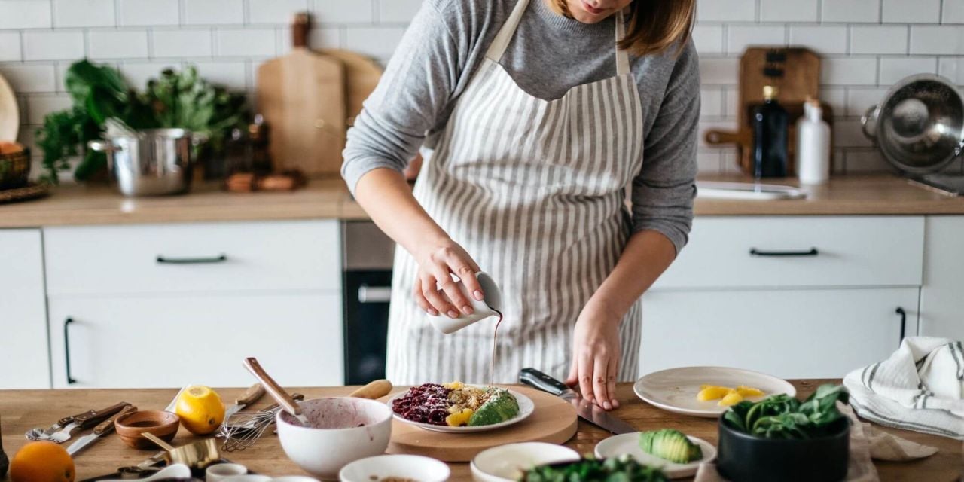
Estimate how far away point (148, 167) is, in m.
2.832
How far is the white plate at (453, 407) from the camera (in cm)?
125.8
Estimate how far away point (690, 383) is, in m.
1.451
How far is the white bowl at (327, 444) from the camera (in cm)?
109.4
